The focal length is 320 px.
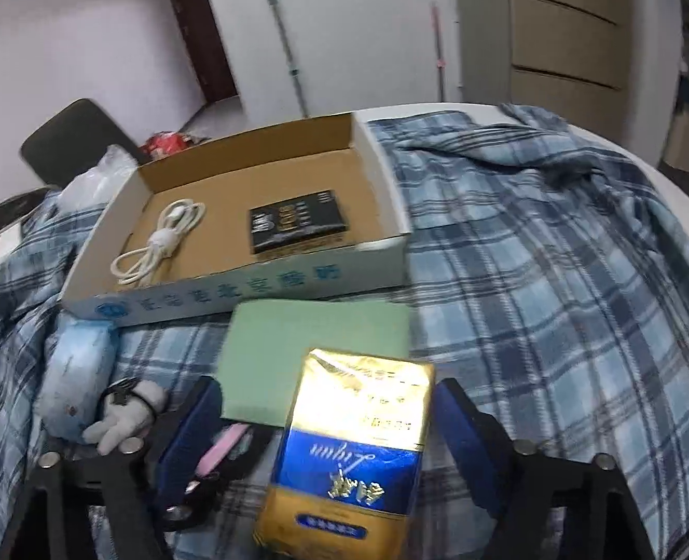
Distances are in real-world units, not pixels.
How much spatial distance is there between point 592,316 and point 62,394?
1.083 feet

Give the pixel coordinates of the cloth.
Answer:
(559,271)

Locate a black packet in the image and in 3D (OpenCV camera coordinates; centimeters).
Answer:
[297, 226], at (-3.0, -3.5, 20.0)

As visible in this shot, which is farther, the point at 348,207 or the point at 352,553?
the point at 348,207

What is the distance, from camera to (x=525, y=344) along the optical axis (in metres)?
0.150

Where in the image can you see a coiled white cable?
(160, 244)

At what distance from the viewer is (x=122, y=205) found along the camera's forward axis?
24.9 centimetres

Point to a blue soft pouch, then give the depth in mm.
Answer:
(77, 369), 142 mm

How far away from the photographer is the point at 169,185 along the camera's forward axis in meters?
0.298

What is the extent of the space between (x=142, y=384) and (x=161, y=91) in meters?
3.429

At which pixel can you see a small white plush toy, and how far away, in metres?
(128, 415), 0.125 metres

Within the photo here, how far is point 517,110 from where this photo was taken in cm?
34.9

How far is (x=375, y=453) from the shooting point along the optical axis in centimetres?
9.0

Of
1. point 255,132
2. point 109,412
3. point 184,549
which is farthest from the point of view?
point 255,132

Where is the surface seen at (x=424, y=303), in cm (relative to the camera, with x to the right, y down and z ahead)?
(4.5, 1.3, 17.7)

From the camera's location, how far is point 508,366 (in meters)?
0.144

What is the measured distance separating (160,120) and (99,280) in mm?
3103

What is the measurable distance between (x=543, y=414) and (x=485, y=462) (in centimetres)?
8.4

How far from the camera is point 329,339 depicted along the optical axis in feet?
0.509

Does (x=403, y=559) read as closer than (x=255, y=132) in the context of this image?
Yes

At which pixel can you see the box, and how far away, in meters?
(243, 290), 0.170 meters

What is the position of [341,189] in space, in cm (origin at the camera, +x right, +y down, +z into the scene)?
(-0.2, -7.4, 25.6)

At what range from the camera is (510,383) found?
138 millimetres
